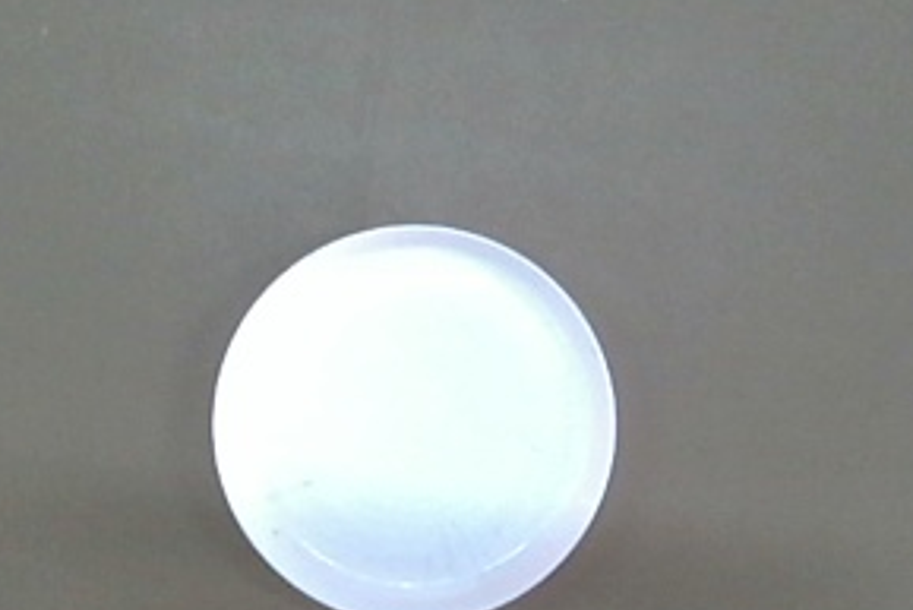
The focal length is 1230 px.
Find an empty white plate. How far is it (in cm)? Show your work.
Position in the image: (412, 428)
Edge pixels: (213, 425), (617, 425)
Span in pixels = 617 − 213 = 404 px
True span ≈ 18.6 cm
Depth = focal length × true span ÷ span in pixels = 1230 × 18.6 ÷ 404 = 56.6 cm
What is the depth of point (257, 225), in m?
0.57
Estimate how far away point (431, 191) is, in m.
0.57
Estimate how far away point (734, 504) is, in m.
0.58
